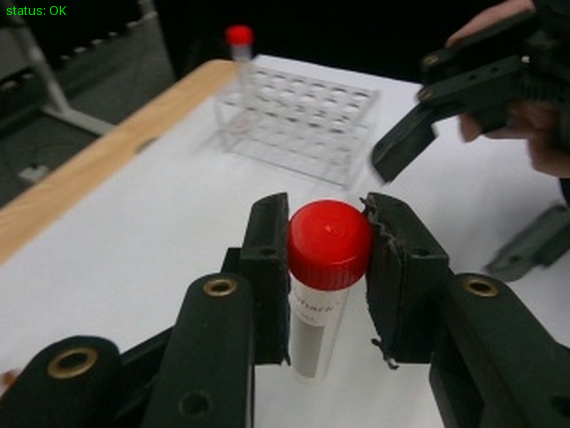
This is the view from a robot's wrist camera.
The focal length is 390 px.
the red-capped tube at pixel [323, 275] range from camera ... 3.4 in
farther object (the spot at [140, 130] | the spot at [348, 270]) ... The spot at [140, 130]
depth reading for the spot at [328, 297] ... 3.7 in
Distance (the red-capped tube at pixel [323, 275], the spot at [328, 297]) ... 0.4 in
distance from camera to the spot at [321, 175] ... 16.2 in
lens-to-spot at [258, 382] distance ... 10.5 in
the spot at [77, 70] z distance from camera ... 80.2 in
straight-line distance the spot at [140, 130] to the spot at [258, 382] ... 15.5 in
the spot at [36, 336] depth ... 11.8 in
